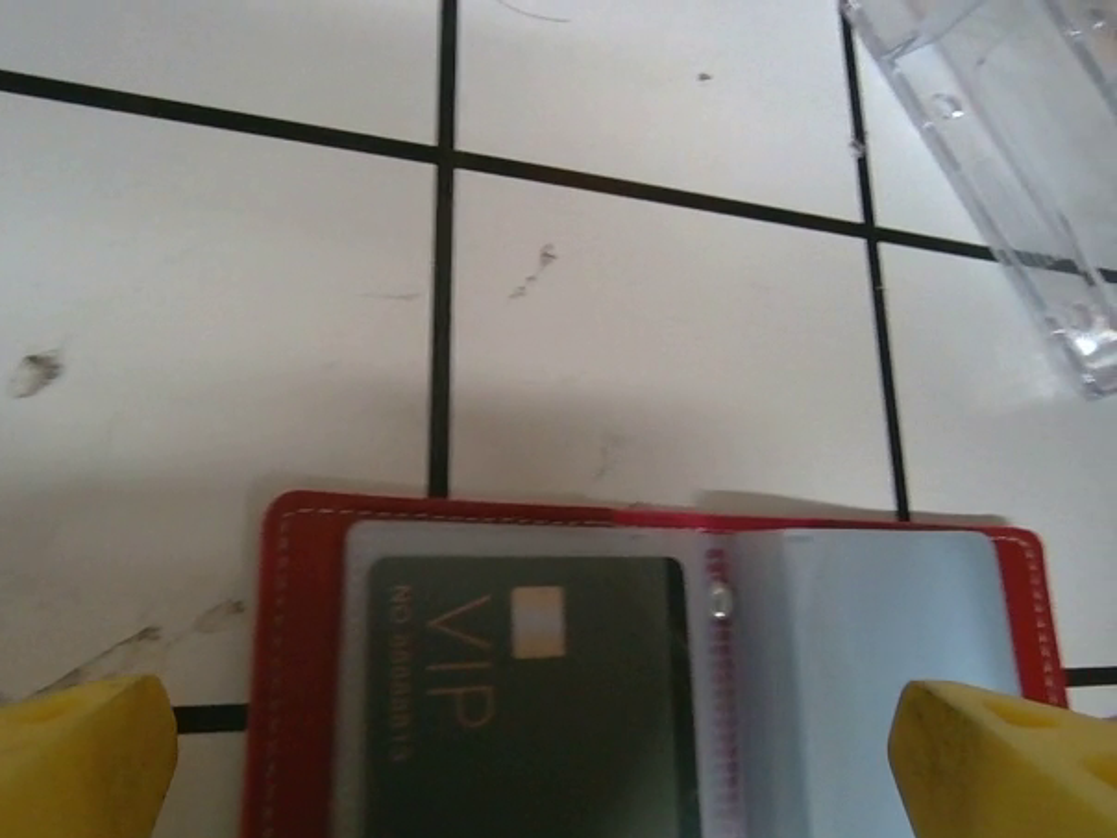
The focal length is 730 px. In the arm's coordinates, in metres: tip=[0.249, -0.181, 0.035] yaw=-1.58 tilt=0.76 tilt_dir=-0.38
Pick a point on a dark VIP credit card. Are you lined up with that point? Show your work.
Dark VIP credit card: at (531, 711)
Spot straight below the gripper: (493, 701)
Gap right in the image ≈ 0.006 m
Gap up in the image ≈ -0.002 m
Image right, in the arm's axes = (cos(yaw), sin(yaw)) = (cos(-1.58), sin(-1.58)) = (-0.009, -1.000)
Image up, in the arm's axes = (-sin(yaw), cos(yaw)) = (1.000, -0.009)
Move = gap right × image right + gap up × image up = 0.006 × (-0.009, -1.000) + (-0.002) × (1.000, -0.009) = (-0.002, -0.006) m
Target = tip + move = (0.249, -0.181) + (-0.002, -0.006) = (0.247, -0.187) m
Length of the move = √((-0.002)² + (-0.006)²) = 0.006 m
Lined up (within 0.02 m)? 0.006 < 0.02, so yes
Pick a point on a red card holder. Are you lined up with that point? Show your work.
Red card holder: at (300, 602)
Spot straight below the gripper: (493, 701)
Gap right in the image ≈ -0.029 m
Gap up in the image ≈ 0.015 m
Image right, in the arm's axes = (cos(yaw), sin(yaw)) = (cos(-1.58), sin(-1.58)) = (-0.009, -1.000)
Image up, in the arm's axes = (-sin(yaw), cos(yaw)) = (1.000, -0.009)
Move = gap right × image right + gap up × image up = -0.029 × (-0.009, -1.000) + 0.015 × (1.000, -0.009) = (0.015, 0.029) m
Target = tip + move = (0.249, -0.181) + (0.015, 0.029) = (0.264, -0.152) m
Length of the move = √(0.015² + 0.029²) = 0.033 m
Lined up (within 0.02 m)? 0.033 ≥ 0.02, so no
